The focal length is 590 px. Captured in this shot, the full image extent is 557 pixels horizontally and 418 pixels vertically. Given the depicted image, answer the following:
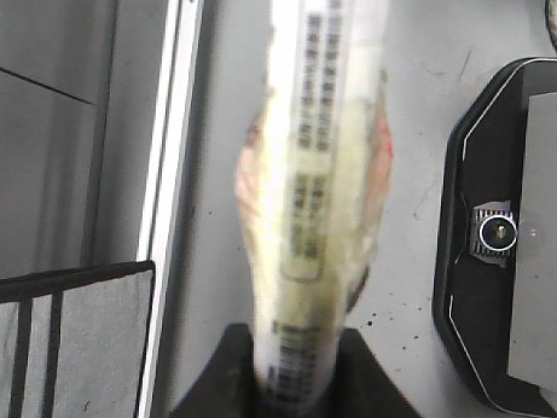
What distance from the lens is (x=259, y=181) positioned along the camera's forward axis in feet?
0.269

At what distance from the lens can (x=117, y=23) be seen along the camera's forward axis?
1060mm

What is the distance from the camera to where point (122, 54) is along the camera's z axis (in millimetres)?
1059

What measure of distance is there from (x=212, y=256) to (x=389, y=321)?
317mm

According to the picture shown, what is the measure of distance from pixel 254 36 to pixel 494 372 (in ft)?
2.146

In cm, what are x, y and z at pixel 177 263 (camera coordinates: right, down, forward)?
(-17.5, 9.5, 103.6)

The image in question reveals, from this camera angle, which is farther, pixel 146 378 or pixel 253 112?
pixel 253 112

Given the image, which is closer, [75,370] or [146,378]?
[75,370]

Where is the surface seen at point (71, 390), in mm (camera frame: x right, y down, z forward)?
(-160, 141, 471)

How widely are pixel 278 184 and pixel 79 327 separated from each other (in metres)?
0.432

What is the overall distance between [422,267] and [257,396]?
35.18 inches

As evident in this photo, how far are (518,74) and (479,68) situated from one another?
0.134 metres

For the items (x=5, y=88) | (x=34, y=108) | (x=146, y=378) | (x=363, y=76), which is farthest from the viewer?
(x=34, y=108)

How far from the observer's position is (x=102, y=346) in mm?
514

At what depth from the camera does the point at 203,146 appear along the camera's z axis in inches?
40.57

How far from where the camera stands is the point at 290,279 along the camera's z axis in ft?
0.278

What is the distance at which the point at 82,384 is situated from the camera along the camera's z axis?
0.488 metres

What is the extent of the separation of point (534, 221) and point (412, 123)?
0.295 meters

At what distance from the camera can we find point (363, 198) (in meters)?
0.081

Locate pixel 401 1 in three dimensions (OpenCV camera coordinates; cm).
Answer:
(20.3, -34.2, 97.8)

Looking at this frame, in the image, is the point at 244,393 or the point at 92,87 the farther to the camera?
the point at 92,87

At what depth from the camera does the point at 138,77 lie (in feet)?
3.460

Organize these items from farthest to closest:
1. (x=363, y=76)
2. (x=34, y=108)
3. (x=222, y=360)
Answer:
(x=34, y=108), (x=222, y=360), (x=363, y=76)
